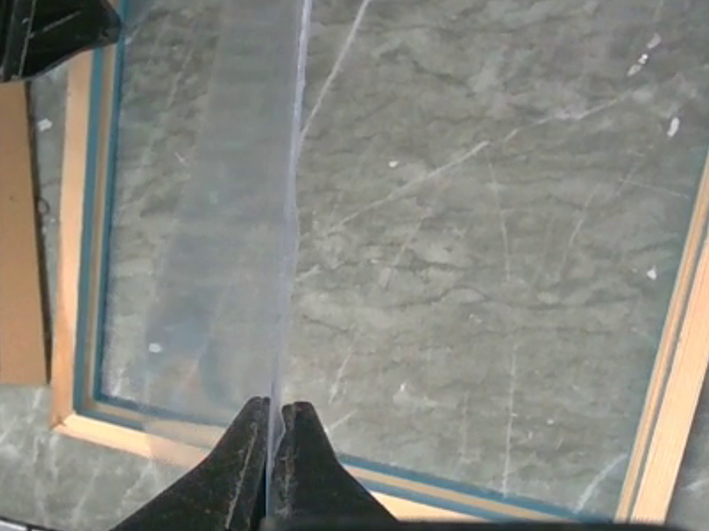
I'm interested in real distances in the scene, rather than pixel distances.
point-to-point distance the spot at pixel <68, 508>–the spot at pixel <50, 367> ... 9.4 centimeters.
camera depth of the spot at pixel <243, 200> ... 41.4 centimeters.
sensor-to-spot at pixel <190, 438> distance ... 44.0 centimeters.
